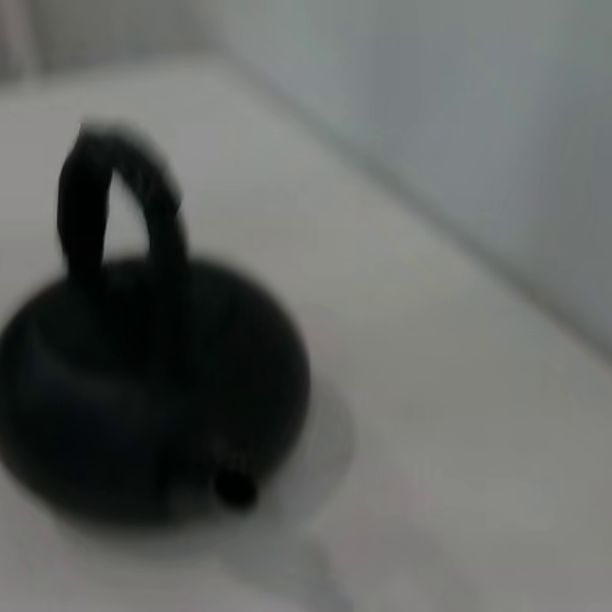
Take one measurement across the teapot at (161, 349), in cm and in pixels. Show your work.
True span ≈ 12.0 cm
Edge pixels: (31, 299), (307, 405)
Span in the image = √((307 − 31)² + (405 − 299)²) = 296 px
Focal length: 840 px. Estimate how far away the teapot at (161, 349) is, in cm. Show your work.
Distance = focal length × true span ÷ span in the image = 840 × 12.0 ÷ 296 = 34.1 cm
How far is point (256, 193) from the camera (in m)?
0.59
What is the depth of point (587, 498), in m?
0.37
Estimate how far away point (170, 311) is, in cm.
31.1
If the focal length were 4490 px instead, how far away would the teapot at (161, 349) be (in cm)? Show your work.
Distance = focal length × true span ÷ span in the image = 4490 × 12.0 ÷ 296 = 182.0 cm
